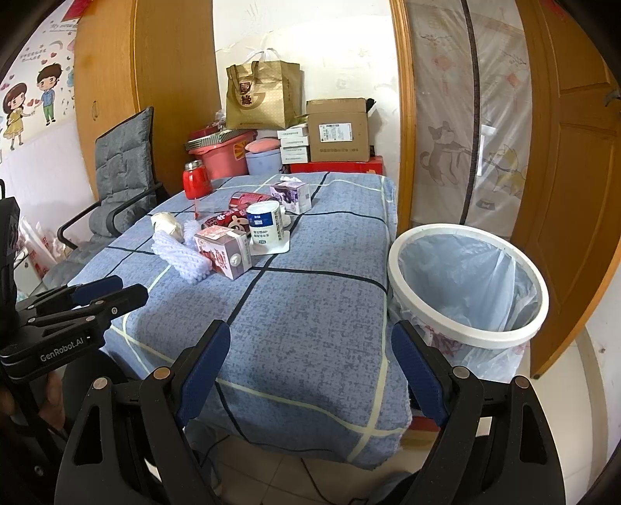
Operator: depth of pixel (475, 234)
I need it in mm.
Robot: 331
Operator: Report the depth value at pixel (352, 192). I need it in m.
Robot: 0.476
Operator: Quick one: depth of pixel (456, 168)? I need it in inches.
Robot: 43.8
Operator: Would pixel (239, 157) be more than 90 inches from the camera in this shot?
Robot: No.
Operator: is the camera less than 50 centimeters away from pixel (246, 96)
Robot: No.
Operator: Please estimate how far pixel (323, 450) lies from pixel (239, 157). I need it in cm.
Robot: 112.4
